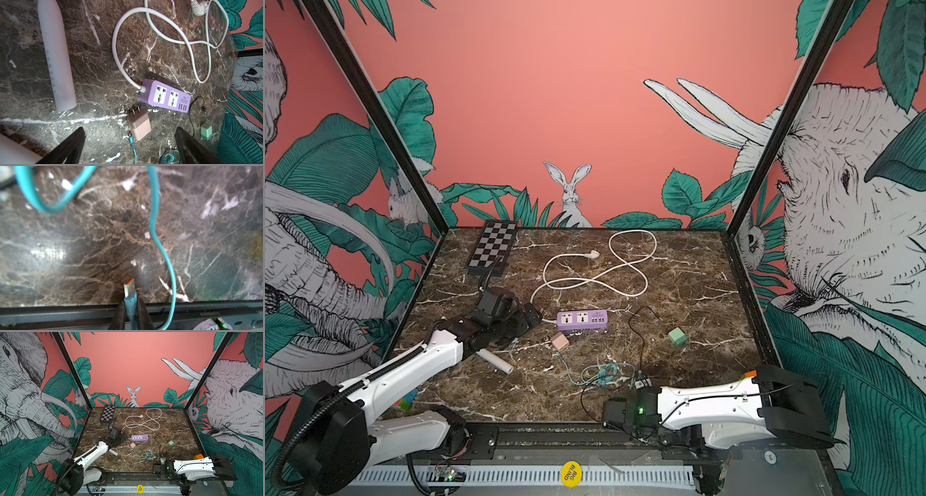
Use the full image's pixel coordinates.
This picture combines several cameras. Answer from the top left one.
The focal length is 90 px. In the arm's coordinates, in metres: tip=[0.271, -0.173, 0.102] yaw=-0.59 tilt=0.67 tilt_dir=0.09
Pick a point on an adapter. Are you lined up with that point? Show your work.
Adapter: pixel (140, 126)
Going straight down, the gripper lands at: (103, 105)
Offset right in the picture: about 0.063 m
Offset up in the picture: about -0.042 m
Picture right, in the arm's axes = (cos(yaw), sin(yaw)) = (cos(-0.59), sin(-0.59)) = (0.831, -0.556)
Picture up, in the arm's axes = (-sin(yaw), cos(yaw)) = (0.556, 0.831)
Move = offset right * picture right + offset up * picture up = 0.063 * (0.831, -0.556) + (-0.042) * (0.556, 0.831) = (0.029, -0.070) m
New position = tip + move = (0.271, -0.173) + (0.029, -0.070) = (0.300, -0.243) m
Distance to move = sqrt(0.029^2 + (-0.070)^2) = 0.076 m
Lined up (within 0.02 m)? 0.076 >= 0.02, so no
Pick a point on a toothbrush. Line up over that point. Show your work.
Toothbrush: pixel (55, 56)
Going straight down, the gripper lands at: (103, 105)
Offset right in the picture: about -0.064 m
Offset up in the picture: about 0.076 m
Picture right, in the arm's axes = (cos(yaw), sin(yaw)) = (cos(-0.59), sin(-0.59)) = (0.831, -0.556)
Picture up, in the arm's axes = (-sin(yaw), cos(yaw)) = (0.556, 0.831)
Move = offset right * picture right + offset up * picture up = -0.064 * (0.831, -0.556) + 0.076 * (0.556, 0.831) = (-0.011, 0.099) m
New position = tip + move = (0.271, -0.173) + (-0.011, 0.099) = (0.260, -0.074) m
Distance to move = sqrt((-0.011)^2 + 0.099^2) = 0.100 m
Already lined up (within 0.02 m)? 0.100 >= 0.02, so no
